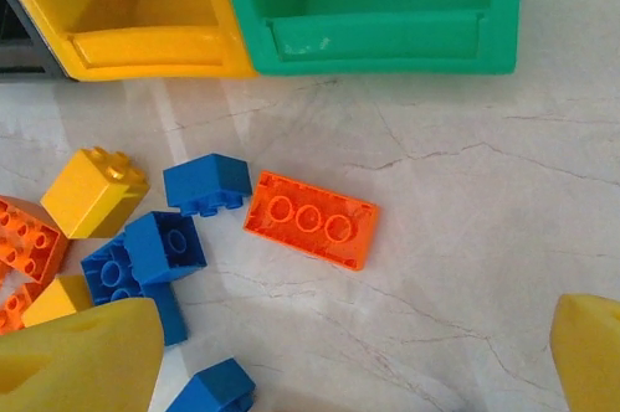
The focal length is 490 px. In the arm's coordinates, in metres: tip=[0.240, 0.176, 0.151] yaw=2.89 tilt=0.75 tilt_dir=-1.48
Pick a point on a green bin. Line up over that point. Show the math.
Green bin: at (378, 44)
Where the gripper would land: (448, 283)
Gap right in the image ≈ -0.019 m
Gap up in the image ≈ 0.102 m
Image right, in the arm's axes = (cos(yaw), sin(yaw)) = (cos(2.89), sin(2.89)) = (-0.969, 0.249)
Image up, in the arm's axes = (-sin(yaw), cos(yaw)) = (-0.249, -0.969)
Move = gap right × image right + gap up × image up = -0.019 × (-0.969, 0.249) + 0.102 × (-0.249, -0.969) = (-0.007, -0.104) m
Goal = tip + move = (0.240, 0.176) + (-0.007, -0.104) = (0.233, 0.072) m
Distance to move = √((-0.007)² + (-0.104)²) = 0.104 m
Lined up before moving (within 0.02 m)? 0.104 ≥ 0.02, so no
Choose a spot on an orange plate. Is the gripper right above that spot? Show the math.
Orange plate: at (310, 220)
Where the gripper would land: (448, 283)
Gap right in the image ≈ -0.065 m
Gap up in the image ≈ 0.031 m
Image right, in the arm's axes = (cos(yaw), sin(yaw)) = (cos(2.89), sin(2.89)) = (-0.969, 0.249)
Image up, in the arm's axes = (-sin(yaw), cos(yaw)) = (-0.249, -0.969)
Move = gap right × image right + gap up × image up = -0.065 × (-0.969, 0.249) + 0.031 × (-0.249, -0.969) = (0.055, -0.046) m
Goal = tip + move = (0.240, 0.176) + (0.055, -0.046) = (0.295, 0.130) m
Distance to move = √(0.055² + (-0.046)²) = 0.072 m
Lined up (within 0.02 m)? 0.072 ≥ 0.02, so no
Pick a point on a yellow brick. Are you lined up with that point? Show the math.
Yellow brick: at (93, 191)
Where the gripper would land: (448, 283)
Gap right in the image ≈ -0.181 m
Gap up in the image ≈ 0.048 m
Image right, in the arm's axes = (cos(yaw), sin(yaw)) = (cos(2.89), sin(2.89)) = (-0.969, 0.249)
Image up, in the arm's axes = (-sin(yaw), cos(yaw)) = (-0.249, -0.969)
Move = gap right × image right + gap up × image up = -0.181 × (-0.969, 0.249) + 0.048 × (-0.249, -0.969) = (0.163, -0.092) m
Goal = tip + move = (0.240, 0.176) + (0.163, -0.092) = (0.403, 0.084) m
Distance to move = √(0.163² + (-0.092)²) = 0.187 m
Lined up (within 0.02 m)? 0.187 ≥ 0.02, so no
